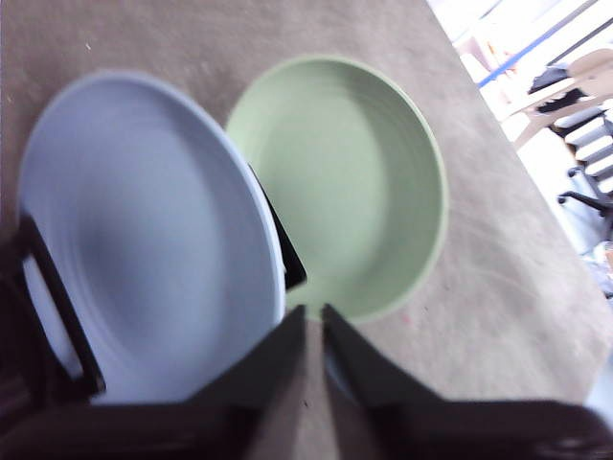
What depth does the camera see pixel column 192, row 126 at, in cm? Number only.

22.0

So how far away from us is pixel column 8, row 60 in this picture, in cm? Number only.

34.5

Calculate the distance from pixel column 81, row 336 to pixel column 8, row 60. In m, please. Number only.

0.244

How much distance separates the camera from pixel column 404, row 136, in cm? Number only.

31.3

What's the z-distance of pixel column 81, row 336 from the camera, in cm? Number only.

25.1

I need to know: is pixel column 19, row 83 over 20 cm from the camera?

yes

